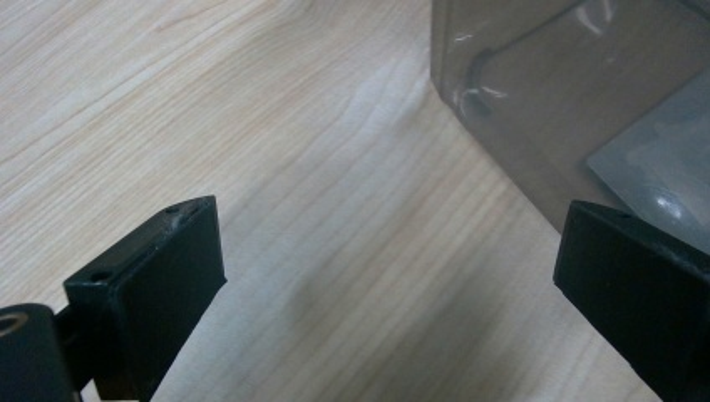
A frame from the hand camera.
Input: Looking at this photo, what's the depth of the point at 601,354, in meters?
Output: The depth is 0.113 meters.
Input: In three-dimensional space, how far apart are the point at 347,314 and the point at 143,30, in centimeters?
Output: Around 16.2 centimeters, point to point.
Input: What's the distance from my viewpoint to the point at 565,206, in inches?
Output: Approximately 5.1 inches.
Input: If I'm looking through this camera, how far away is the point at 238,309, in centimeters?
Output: The camera is 12.5 centimeters from the point at 238,309.
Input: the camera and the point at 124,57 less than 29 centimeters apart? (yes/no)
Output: yes
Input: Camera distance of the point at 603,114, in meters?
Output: 0.140 meters, roughly.
